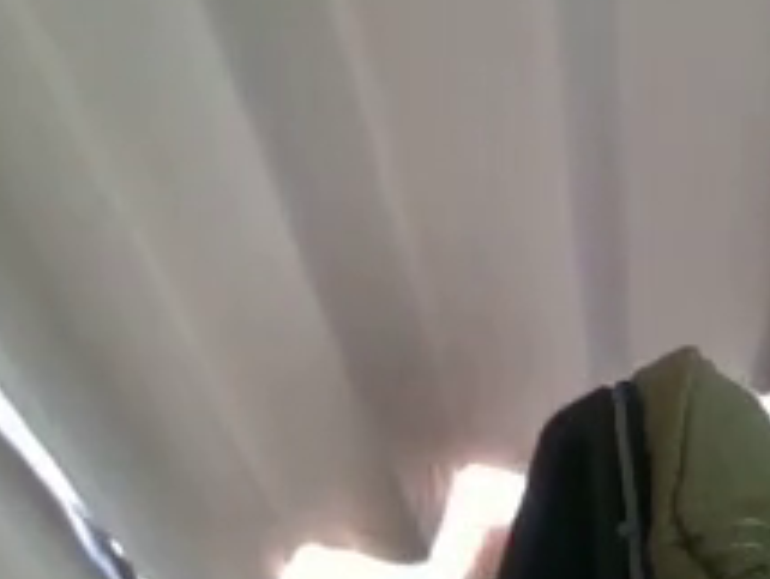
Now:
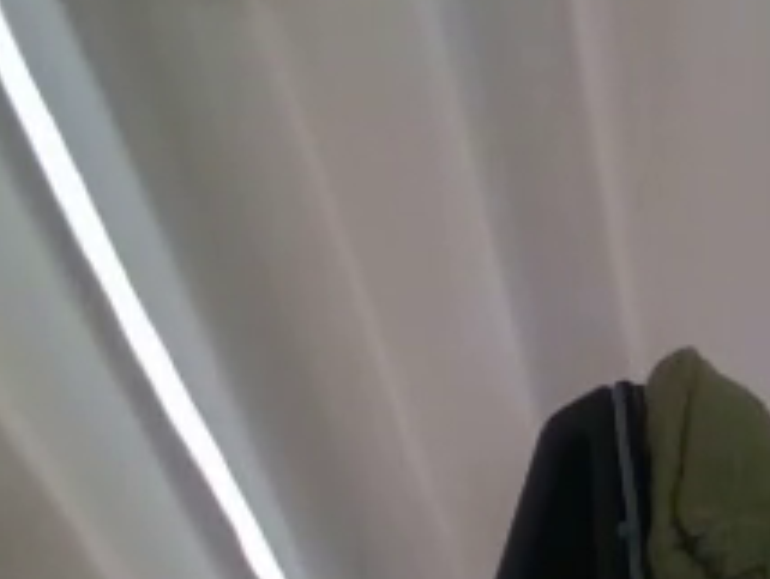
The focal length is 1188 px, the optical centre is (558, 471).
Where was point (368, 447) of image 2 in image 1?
out of view
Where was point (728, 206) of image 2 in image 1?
out of view
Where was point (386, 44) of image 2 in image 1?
out of view
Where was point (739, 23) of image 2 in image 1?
out of view
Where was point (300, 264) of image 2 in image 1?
out of view
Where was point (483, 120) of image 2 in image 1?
out of view
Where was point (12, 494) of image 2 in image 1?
out of view
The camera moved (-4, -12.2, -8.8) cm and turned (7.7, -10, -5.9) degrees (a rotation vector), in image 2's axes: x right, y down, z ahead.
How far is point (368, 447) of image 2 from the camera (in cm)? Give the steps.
Match in image 1: out of view, so can't triangulate
Estimated depth ≈ 77.6 cm
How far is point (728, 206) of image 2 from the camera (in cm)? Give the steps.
Match in image 1: out of view, so can't triangulate
Estimated depth ≈ 70.3 cm
